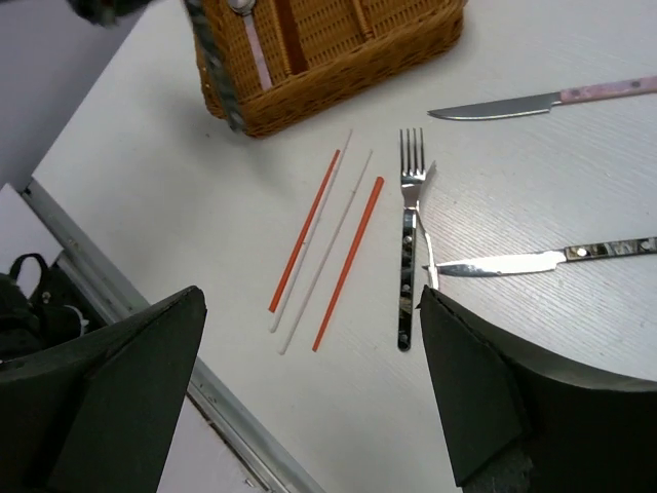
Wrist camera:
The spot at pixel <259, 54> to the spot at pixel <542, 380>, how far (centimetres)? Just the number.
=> 51.5
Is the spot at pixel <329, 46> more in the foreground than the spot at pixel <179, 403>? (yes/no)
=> No.
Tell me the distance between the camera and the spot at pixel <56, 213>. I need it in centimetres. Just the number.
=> 58.1
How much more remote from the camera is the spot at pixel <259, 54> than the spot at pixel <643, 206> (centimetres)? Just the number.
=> 16.0
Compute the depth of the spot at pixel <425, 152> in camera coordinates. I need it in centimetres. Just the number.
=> 40.8
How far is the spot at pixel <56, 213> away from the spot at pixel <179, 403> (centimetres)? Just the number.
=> 58.4
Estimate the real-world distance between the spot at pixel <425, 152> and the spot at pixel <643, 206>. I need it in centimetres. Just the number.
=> 19.2
